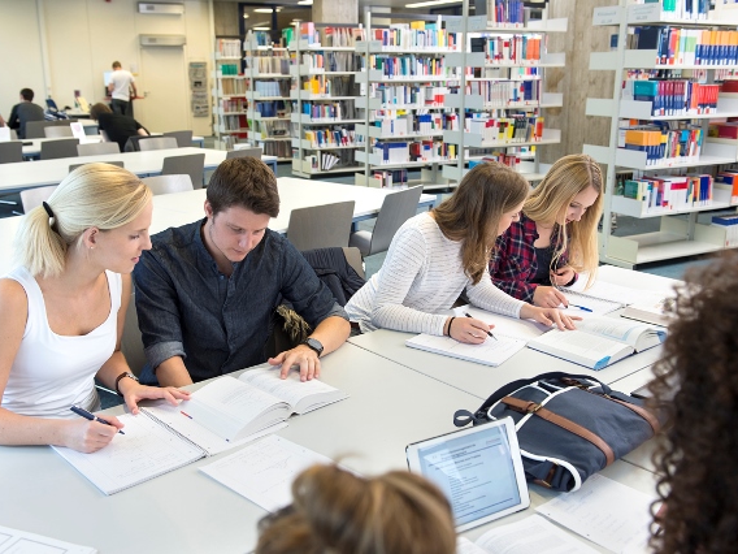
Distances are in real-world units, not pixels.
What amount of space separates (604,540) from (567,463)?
0.54 feet

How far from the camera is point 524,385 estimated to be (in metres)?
1.60

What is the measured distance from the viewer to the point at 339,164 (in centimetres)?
974

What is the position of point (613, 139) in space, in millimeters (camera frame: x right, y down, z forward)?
(1909, -1069, 5249)

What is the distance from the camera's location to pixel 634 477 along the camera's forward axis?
142cm

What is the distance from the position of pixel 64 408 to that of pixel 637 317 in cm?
183

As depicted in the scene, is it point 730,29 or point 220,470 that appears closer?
point 220,470

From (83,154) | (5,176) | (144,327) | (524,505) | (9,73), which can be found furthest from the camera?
(9,73)

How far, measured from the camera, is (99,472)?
4.44 feet

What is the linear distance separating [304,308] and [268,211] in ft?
1.28

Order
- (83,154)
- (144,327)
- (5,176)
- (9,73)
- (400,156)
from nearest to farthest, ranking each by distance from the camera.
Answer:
(144,327) → (5,176) → (83,154) → (400,156) → (9,73)

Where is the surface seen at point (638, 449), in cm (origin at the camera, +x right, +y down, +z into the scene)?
(61, 39, 153)

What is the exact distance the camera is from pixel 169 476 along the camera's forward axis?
137 cm

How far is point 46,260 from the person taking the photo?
1.59 meters

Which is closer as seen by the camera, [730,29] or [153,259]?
[153,259]

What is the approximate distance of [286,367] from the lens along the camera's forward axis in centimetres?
181

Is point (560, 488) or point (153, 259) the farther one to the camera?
point (153, 259)

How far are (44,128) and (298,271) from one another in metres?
7.36

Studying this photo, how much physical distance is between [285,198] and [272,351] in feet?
7.23

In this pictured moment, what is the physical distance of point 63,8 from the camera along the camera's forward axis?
37.6 ft

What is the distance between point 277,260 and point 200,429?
699mm

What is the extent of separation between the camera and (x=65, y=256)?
166cm

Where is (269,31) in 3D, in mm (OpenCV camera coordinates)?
(-1771, -4363, 11936)
